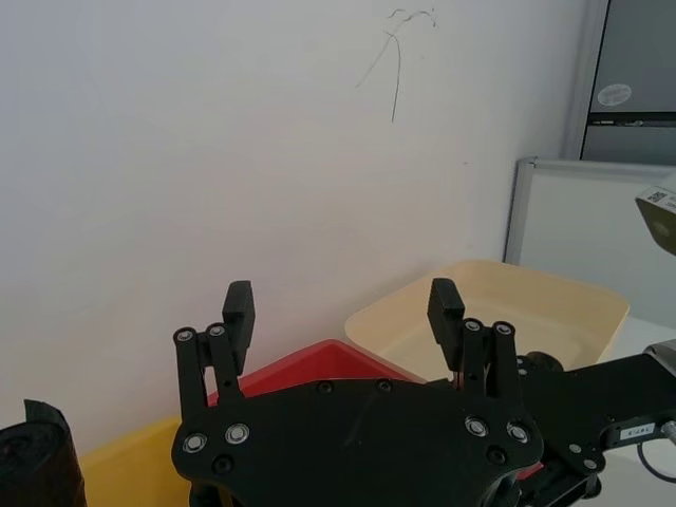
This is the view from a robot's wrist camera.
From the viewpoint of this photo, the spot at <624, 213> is 78 cm away.
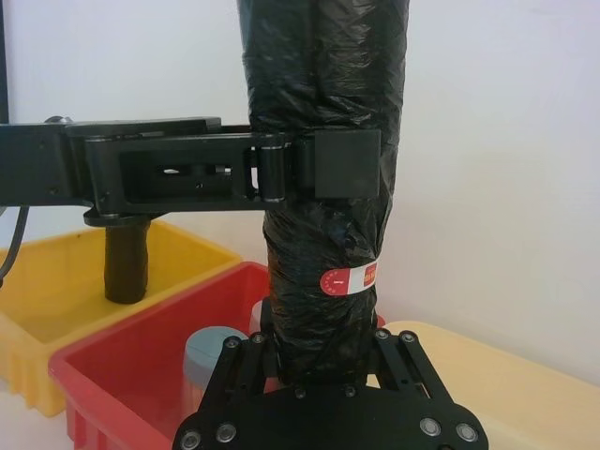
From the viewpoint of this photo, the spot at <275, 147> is 9 cm away.
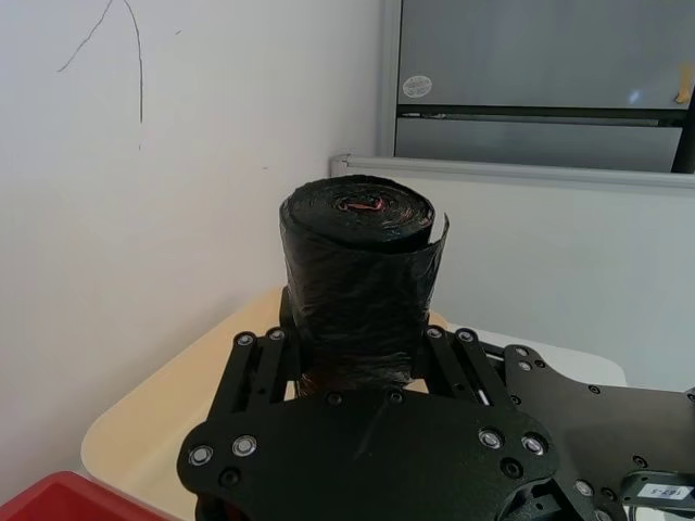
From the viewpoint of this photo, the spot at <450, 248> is 80 cm away.
